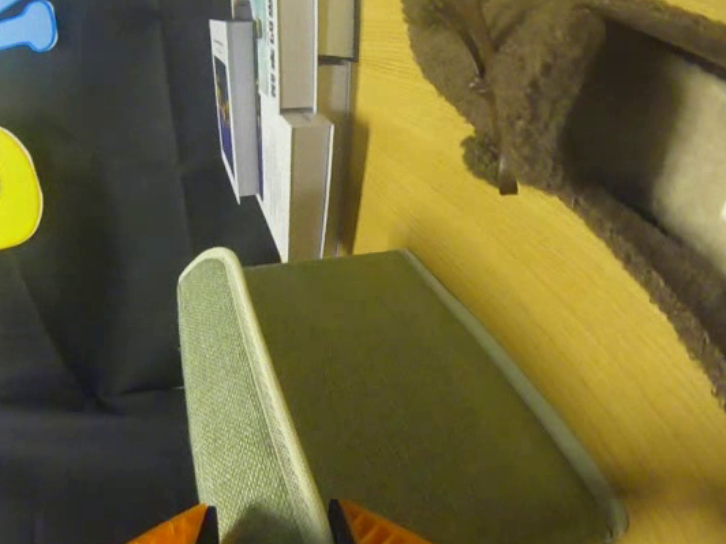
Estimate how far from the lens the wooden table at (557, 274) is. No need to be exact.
21 centimeters
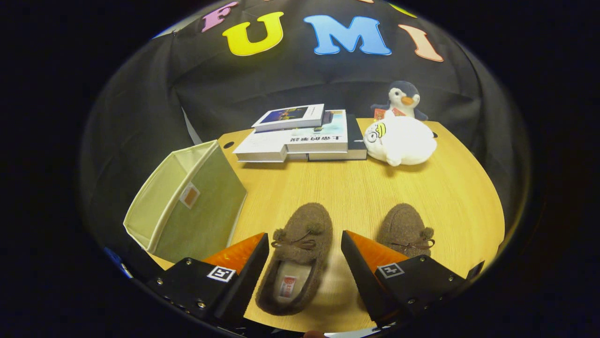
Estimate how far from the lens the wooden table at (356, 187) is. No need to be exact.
33 centimeters
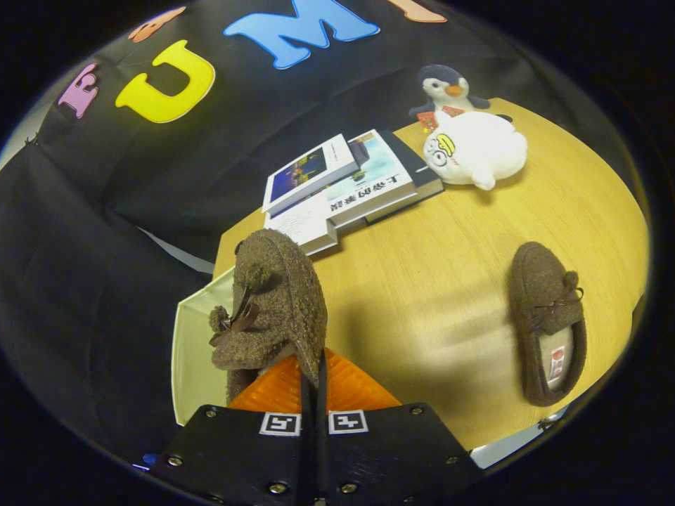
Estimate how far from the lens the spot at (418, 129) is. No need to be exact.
53 centimeters
